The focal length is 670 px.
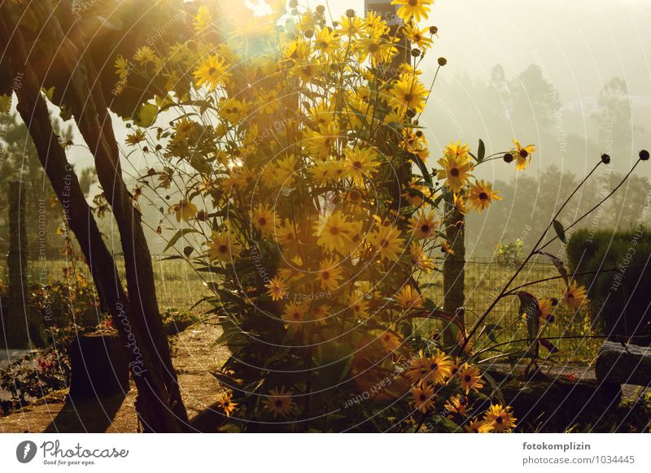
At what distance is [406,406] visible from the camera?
2084mm

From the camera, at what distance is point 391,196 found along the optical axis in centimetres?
203

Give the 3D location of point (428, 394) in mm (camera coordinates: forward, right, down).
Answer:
(1959, 302, 465)

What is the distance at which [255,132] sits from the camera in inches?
76.6

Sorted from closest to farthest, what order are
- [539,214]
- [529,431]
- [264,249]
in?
[264,249] → [529,431] → [539,214]

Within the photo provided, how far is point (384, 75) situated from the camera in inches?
83.8

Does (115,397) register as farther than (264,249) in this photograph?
Yes

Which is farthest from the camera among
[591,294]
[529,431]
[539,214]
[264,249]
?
[539,214]

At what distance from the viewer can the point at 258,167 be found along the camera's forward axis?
2010 millimetres

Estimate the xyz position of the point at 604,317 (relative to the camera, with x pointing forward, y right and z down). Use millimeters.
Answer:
(6562, 2743, 797)

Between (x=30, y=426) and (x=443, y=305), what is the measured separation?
10.0 feet

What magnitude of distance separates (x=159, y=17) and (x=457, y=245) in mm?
2667

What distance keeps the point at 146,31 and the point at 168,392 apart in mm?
1556

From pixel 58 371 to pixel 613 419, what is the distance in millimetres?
3595

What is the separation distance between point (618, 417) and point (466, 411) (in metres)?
2.02

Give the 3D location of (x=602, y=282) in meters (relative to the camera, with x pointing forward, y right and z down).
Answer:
(6.54, 2.72, 0.45)

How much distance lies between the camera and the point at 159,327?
2.29 metres

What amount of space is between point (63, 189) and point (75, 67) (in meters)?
0.41

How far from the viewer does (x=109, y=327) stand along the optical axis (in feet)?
15.3

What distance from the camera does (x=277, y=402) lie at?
2.01 metres

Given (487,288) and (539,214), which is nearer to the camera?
(487,288)

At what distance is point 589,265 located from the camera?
675 cm
